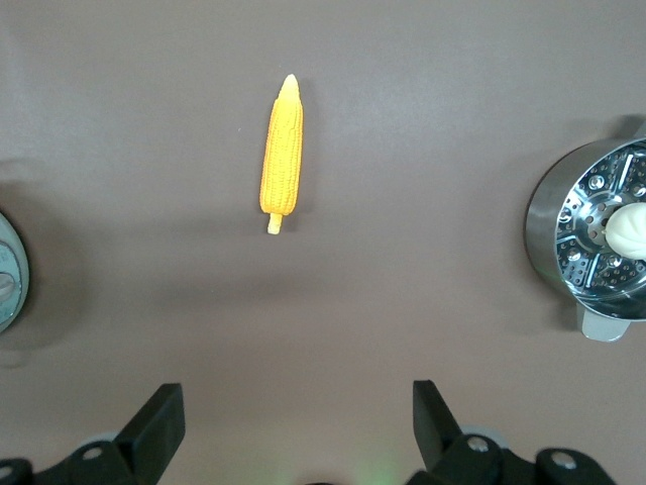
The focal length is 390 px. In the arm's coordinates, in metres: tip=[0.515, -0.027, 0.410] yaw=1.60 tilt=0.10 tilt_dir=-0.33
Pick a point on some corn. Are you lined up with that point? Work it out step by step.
Corn: at (281, 169)
Going straight down, the gripper lands at: (325, 225)
Offset right in the picture ≈ -0.056 m
Offset up in the picture ≈ 0.082 m
Picture right, in the arm's axes = (cos(yaw), sin(yaw)) = (cos(1.60), sin(1.60)) = (-0.029, 1.000)
Picture up, in the arm's axes = (-sin(yaw), cos(yaw)) = (-1.000, -0.029)
Move = offset right * picture right + offset up * picture up = -0.056 * (-0.029, 1.000) + 0.082 * (-1.000, -0.029) = (-0.080, -0.058) m
Target = tip + move = (0.515, -0.027) + (-0.080, -0.058) = (0.435, -0.085) m
Length of the move = sqrt((-0.080)^2 + (-0.058)^2) = 0.099 m
Lined up (within 0.02 m)? 0.099 >= 0.02, so no
